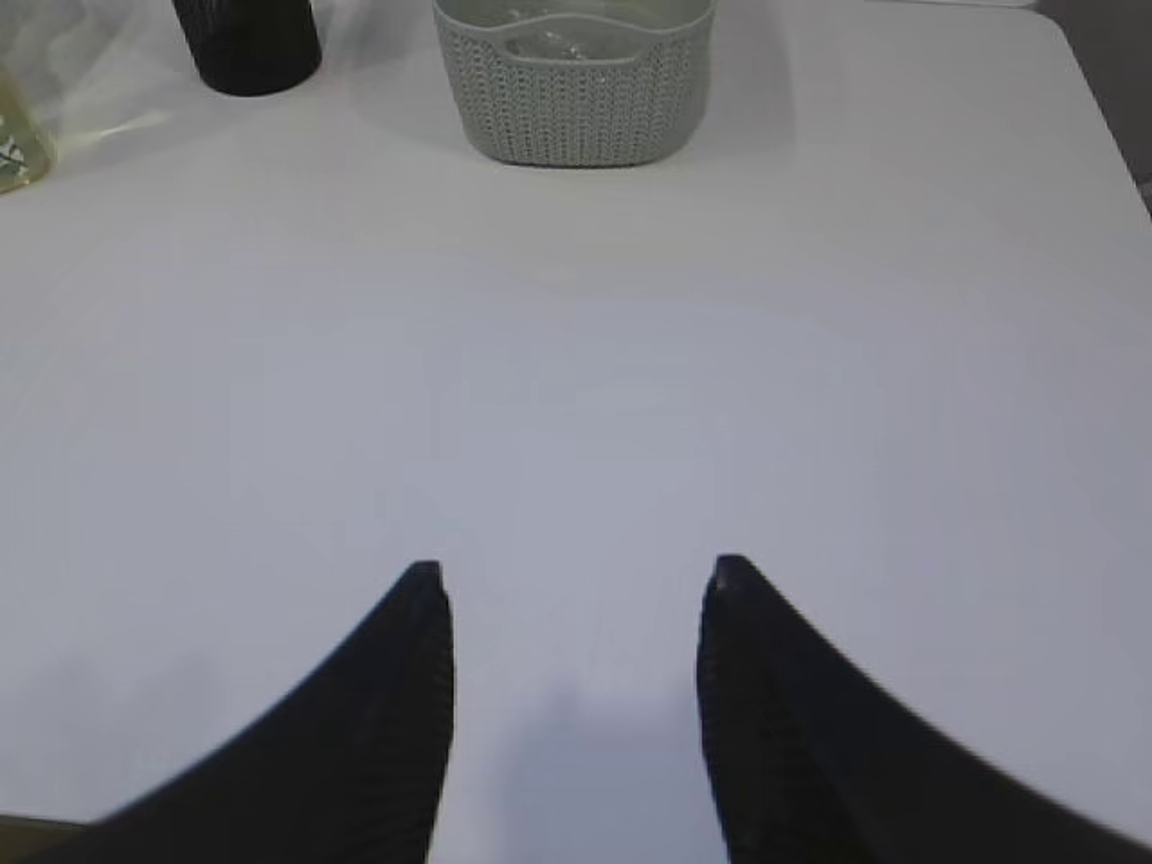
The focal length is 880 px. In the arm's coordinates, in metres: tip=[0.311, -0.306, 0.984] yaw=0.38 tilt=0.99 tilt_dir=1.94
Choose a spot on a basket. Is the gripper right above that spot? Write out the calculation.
Basket: pixel (573, 81)
Where the gripper would land: (547, 808)
Error right in the picture ≈ 0.011 m
Error up in the picture ≈ 0.339 m
Picture right, in the arm's axes = (cos(yaw), sin(yaw)) = (cos(0.38), sin(0.38)) = (0.929, 0.371)
Picture up, in the arm's axes = (-sin(yaw), cos(yaw)) = (-0.371, 0.929)
Move = error right × picture right + error up × picture up = 0.011 × (0.929, 0.371) + 0.339 × (-0.371, 0.929) = (-0.116, 0.319) m
New position = tip + move = (0.311, -0.306) + (-0.116, 0.319) = (0.195, 0.013) m
Distance to move = √((-0.116)² + 0.319²) = 0.339 m
Lined up (within 0.02 m)? 0.339 ≥ 0.02, so no
